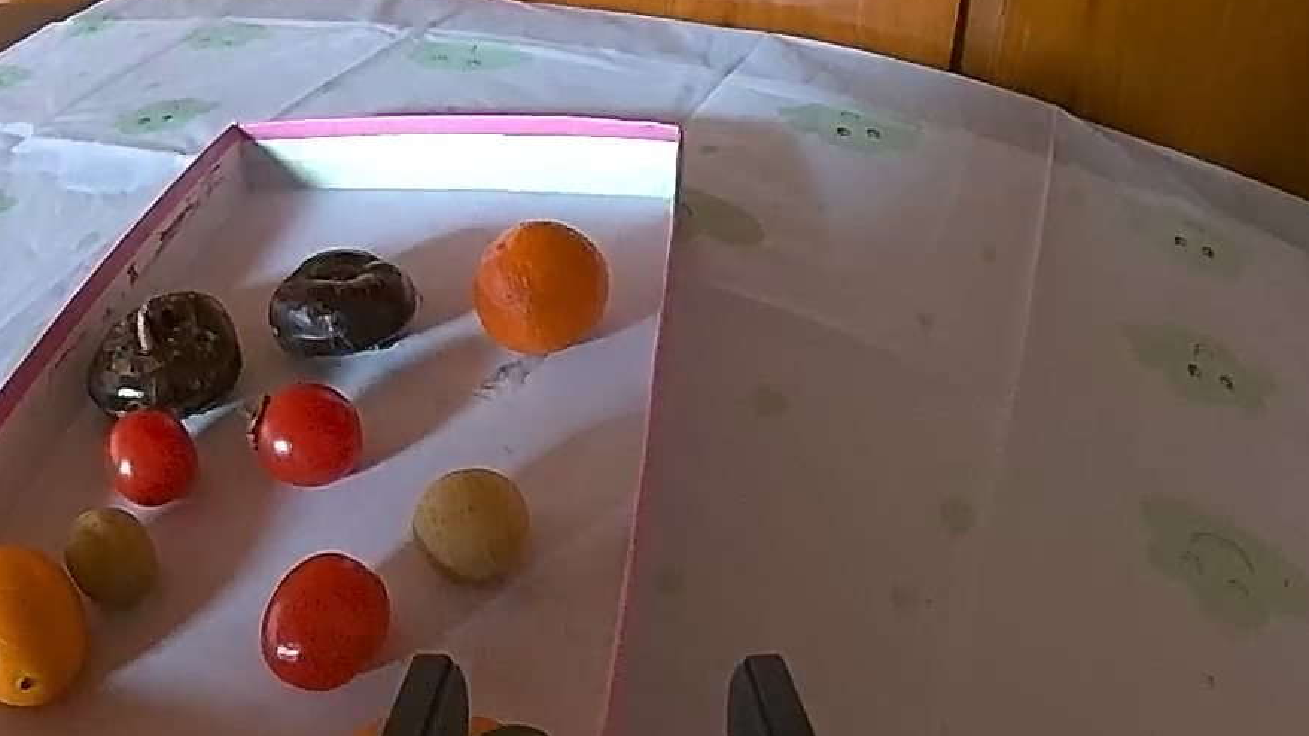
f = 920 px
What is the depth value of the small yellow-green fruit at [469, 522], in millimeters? about 205 mm
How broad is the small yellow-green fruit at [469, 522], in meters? about 0.025 m
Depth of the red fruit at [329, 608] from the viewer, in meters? about 0.187 m
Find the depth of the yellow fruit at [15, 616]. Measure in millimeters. about 175 mm
